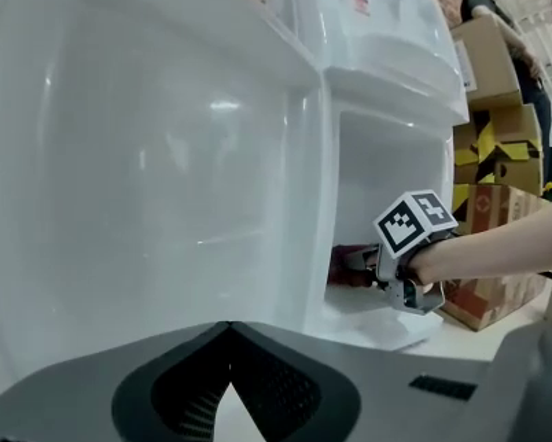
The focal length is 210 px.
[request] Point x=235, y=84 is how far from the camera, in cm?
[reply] 15.1
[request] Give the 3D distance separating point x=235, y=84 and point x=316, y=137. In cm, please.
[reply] 10.3
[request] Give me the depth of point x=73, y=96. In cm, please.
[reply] 6.0
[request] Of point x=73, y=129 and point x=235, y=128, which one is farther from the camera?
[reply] point x=235, y=128
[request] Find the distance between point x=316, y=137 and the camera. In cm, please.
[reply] 21.8
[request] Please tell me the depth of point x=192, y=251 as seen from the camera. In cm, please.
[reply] 13.7
